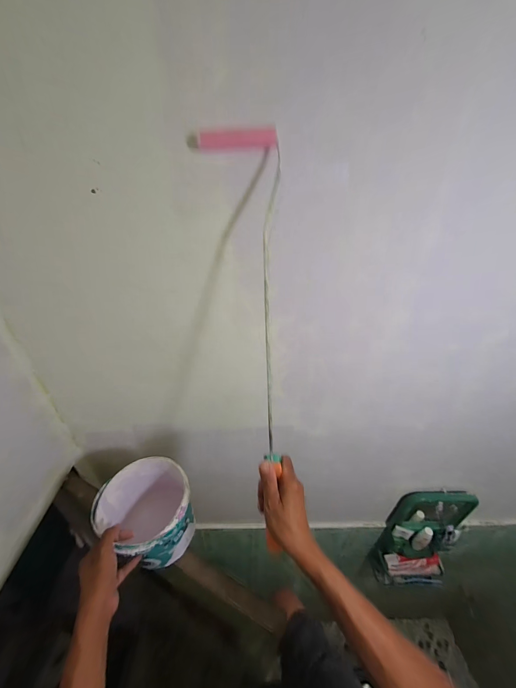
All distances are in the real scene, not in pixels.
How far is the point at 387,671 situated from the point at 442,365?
0.555 meters

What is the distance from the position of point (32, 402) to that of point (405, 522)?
1263 mm

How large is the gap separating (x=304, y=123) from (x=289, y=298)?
0.866ft

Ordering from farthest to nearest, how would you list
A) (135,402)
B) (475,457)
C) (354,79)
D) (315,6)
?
(475,457), (135,402), (354,79), (315,6)

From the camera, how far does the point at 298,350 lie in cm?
56.4

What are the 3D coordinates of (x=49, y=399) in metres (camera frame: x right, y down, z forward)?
(-0.483, 0.128, 0.612)

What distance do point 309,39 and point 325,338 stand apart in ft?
1.457

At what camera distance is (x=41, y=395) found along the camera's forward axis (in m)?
0.587

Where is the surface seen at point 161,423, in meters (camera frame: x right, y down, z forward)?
(-0.257, 0.211, 0.702)

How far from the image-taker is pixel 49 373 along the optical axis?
60.2 cm

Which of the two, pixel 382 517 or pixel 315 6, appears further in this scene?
pixel 382 517

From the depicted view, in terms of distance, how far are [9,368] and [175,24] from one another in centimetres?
60.8

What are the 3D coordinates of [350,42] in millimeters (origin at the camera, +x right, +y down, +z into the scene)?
(113, -368, 322)

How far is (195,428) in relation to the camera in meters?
0.728

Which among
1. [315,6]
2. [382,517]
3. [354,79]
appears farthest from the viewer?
[382,517]

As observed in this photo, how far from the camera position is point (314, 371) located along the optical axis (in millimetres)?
597

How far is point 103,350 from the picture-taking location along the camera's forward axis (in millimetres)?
616

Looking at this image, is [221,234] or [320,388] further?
[320,388]

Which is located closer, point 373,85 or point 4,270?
point 373,85

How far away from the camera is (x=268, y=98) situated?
1.150 feet

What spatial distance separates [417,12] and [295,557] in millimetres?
674

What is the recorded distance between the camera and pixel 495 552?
1396 mm

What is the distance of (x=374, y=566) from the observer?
3.685 ft
